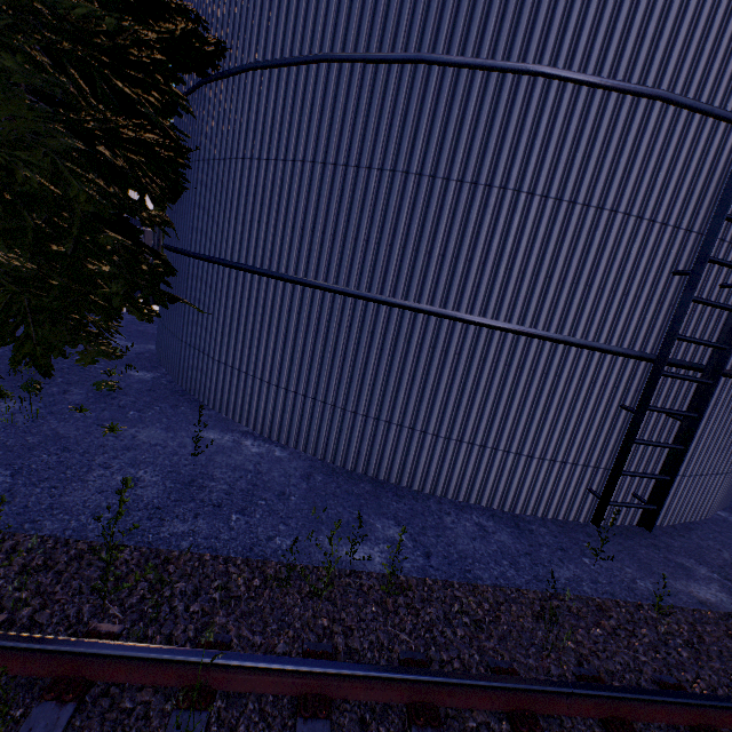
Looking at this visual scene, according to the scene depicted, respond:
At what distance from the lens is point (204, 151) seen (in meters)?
6.86

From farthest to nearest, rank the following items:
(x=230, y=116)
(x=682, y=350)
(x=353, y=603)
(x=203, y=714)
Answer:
1. (x=230, y=116)
2. (x=682, y=350)
3. (x=353, y=603)
4. (x=203, y=714)

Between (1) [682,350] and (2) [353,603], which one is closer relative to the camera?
(2) [353,603]

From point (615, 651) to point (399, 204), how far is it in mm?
5559

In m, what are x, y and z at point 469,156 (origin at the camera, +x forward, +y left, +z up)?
(4.81, -1.36, 2.76)

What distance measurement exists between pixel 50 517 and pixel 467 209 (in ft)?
19.8

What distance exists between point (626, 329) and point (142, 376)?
29.7 ft

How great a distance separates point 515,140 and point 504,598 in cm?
545

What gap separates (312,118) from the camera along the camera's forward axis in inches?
211

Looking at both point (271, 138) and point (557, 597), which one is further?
point (271, 138)

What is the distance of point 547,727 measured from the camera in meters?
2.69

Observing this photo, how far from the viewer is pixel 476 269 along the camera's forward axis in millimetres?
5043

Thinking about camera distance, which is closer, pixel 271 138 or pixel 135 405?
pixel 271 138

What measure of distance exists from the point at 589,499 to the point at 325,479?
421 cm

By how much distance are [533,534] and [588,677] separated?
2325mm

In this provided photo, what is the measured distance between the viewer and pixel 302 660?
2574mm

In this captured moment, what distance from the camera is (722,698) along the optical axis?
9.76ft

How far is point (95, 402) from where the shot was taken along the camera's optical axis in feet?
21.1

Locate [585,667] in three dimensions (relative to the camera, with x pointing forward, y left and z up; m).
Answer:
(3.22, -1.93, -2.65)

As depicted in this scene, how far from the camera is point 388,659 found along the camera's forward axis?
9.59 ft

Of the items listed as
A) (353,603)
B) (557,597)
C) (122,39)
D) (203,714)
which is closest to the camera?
(203,714)

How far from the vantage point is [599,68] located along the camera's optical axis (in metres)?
4.43

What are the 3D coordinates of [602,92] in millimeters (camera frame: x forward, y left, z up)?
(4480, -2891, 3353)
